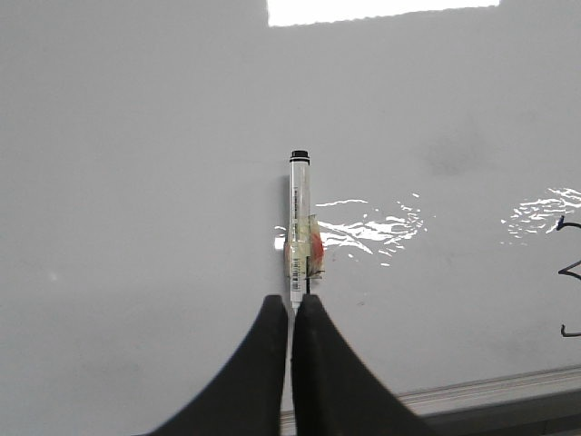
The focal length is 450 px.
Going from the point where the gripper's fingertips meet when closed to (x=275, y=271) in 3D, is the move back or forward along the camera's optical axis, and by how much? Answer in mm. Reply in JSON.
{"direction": "forward", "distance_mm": 225}

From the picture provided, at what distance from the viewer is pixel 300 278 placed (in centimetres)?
32.5

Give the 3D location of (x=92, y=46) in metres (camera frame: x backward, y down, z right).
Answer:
(-0.353, -0.120, -0.156)

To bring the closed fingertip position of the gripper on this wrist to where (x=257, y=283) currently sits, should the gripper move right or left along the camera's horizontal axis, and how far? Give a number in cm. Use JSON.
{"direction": "left", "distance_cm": 2.5}

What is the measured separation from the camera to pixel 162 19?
361mm

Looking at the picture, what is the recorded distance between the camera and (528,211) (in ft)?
1.206

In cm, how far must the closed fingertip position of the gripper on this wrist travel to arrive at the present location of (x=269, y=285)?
22.6

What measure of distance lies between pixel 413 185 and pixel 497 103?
103 millimetres

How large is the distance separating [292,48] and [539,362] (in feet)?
1.037

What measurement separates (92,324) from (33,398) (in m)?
0.061

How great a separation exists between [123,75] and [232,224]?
0.145 meters

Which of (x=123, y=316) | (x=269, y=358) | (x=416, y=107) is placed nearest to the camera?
(x=269, y=358)

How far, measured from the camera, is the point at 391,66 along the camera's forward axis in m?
0.373

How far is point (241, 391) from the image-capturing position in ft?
0.236

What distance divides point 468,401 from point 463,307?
6.9 cm

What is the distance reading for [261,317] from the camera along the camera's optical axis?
0.101m

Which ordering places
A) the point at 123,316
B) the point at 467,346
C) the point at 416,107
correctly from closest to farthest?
the point at 123,316
the point at 467,346
the point at 416,107

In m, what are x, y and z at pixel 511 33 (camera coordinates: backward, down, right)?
(-0.387, -0.142, 0.189)

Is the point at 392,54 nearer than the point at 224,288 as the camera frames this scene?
No

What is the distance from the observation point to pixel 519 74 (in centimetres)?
38.3

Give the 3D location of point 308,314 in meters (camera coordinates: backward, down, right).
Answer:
(-0.100, 0.026, 0.004)

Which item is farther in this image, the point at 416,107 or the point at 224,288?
the point at 416,107

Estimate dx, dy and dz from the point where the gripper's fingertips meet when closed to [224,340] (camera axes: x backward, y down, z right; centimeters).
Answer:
(-21.5, 7.0, -4.9)

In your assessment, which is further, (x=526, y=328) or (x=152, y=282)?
(x=526, y=328)

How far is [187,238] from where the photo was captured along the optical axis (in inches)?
13.35

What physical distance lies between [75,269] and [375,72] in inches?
10.96

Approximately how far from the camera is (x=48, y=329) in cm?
32.1
